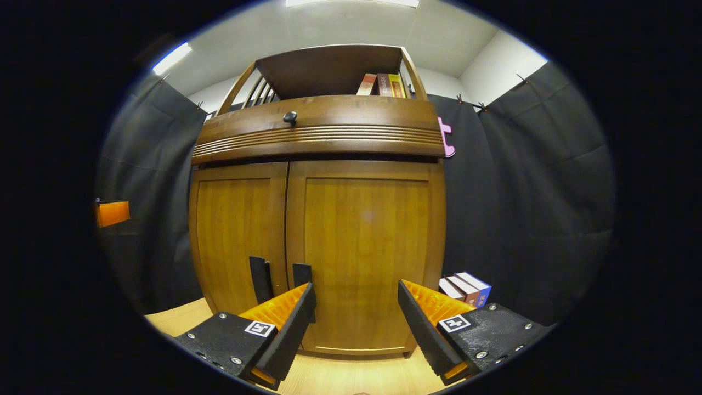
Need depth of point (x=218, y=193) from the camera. 12.1 inches
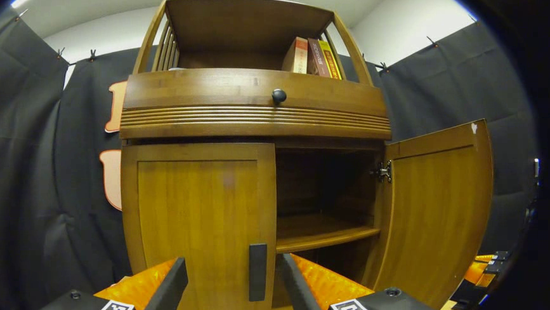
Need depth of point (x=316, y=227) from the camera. 19.0 inches
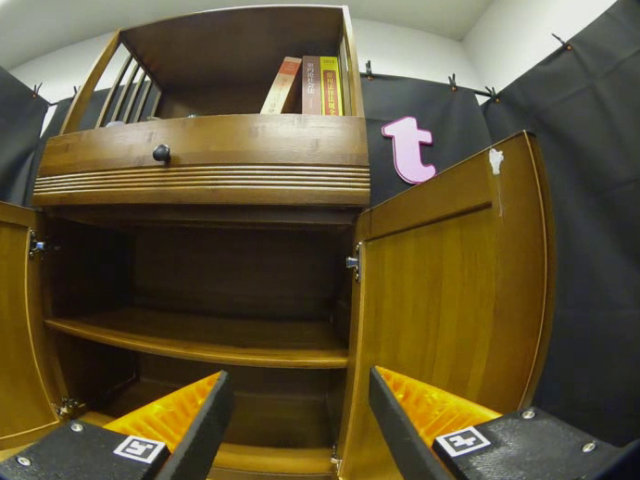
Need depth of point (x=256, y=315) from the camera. 30.2 inches
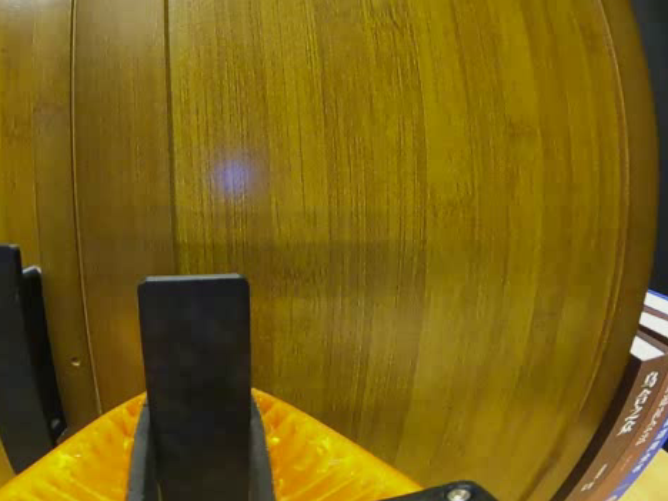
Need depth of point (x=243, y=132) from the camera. 6.6 inches
